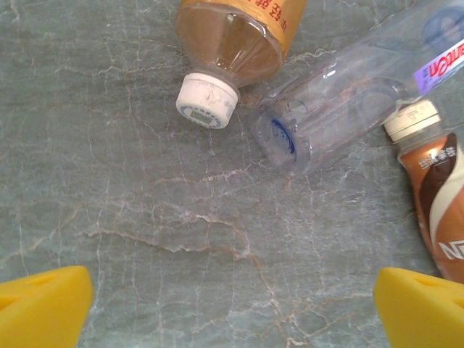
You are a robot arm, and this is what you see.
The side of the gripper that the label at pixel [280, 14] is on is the right.
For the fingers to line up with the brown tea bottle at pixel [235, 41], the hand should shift 1 mm right.
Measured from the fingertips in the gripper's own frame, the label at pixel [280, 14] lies 23 mm right, 82 mm up and 89 mm forward.
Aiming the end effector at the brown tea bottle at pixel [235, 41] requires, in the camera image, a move up.
